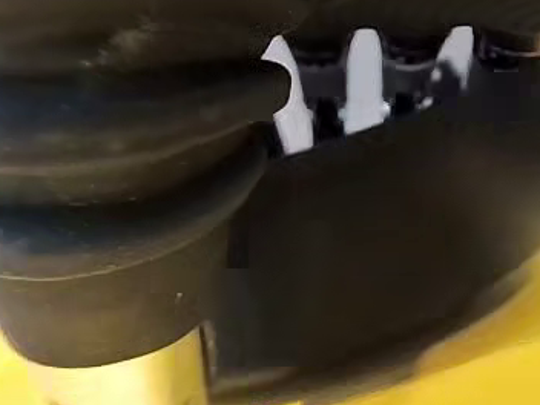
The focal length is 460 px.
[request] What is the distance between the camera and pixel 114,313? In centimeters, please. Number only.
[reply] 6.5
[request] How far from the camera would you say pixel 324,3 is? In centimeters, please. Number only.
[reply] 7.1
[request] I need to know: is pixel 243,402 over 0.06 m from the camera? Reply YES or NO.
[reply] YES
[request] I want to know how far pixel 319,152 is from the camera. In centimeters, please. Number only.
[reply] 9.2
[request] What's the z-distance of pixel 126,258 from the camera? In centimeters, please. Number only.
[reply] 5.8
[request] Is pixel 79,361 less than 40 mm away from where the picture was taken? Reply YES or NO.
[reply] NO
